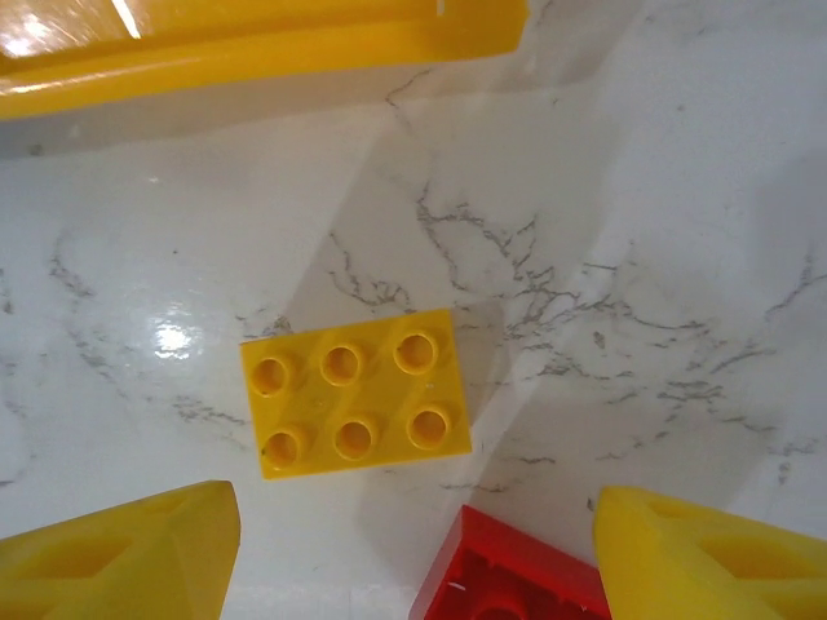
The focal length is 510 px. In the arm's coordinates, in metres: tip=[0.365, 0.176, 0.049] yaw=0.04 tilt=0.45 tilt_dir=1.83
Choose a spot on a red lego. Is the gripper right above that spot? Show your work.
Red lego: pixel (492, 574)
Spot straight below the gripper: (432, 456)
Offset right in the image: about 0.015 m
Offset up in the image: about -0.020 m
Image right, in the arm's axes = (cos(yaw), sin(yaw)) = (cos(0.04), sin(0.04)) = (0.999, 0.040)
Image up, in the arm's axes = (-sin(yaw), cos(yaw)) = (-0.040, 0.999)
Move = offset right * image right + offset up * image up = 0.015 * (0.999, 0.040) + (-0.020) * (-0.040, 0.999) = (0.016, -0.019) m
New position = tip + move = (0.365, 0.176) + (0.016, -0.019) = (0.381, 0.157) m
Distance to move = sqrt(0.016^2 + (-0.019)^2) = 0.025 m
Lined up (within 0.02 m)? 0.025 >= 0.02, so no
